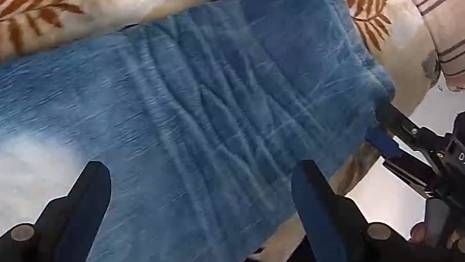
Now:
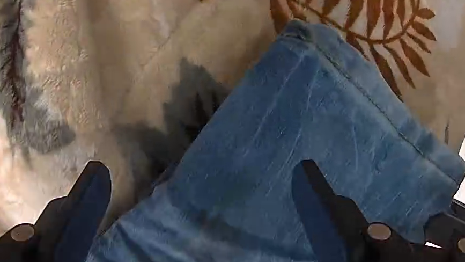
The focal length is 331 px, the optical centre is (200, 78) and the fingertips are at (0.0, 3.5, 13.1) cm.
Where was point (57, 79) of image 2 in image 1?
out of view
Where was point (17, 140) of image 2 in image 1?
out of view
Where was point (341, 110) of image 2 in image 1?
[325, 18]
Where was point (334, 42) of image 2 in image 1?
out of view
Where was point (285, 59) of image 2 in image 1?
out of view
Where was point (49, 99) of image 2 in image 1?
out of view
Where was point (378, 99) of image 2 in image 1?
[345, 21]
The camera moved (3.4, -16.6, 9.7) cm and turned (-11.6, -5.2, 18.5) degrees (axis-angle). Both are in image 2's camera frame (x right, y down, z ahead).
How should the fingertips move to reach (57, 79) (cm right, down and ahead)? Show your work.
Match in image 1: out of view, so can't triangulate
Depth by eye ~ 14.9 cm
Right of the camera ~ -6.9 cm
Down from the camera ~ 0.1 cm
Offset = (right, down, depth) - fingertips = (-6.9, 0.1, 14.9) - (0.0, 3.5, 13.1) = (-6.9, -3.4, 1.8) cm
Between the fingers? no
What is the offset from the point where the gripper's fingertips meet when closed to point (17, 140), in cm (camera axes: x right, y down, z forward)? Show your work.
Match in image 1: out of view, so can't triangulate
Depth by eye ~ 13.8 cm
Right of the camera ~ -8.7 cm
Down from the camera ~ 3.0 cm
Offset = (right, down, depth) - fingertips = (-8.7, 3.0, 13.8) - (0.0, 3.5, 13.1) = (-8.7, -0.5, 0.7) cm
Between the fingers? no
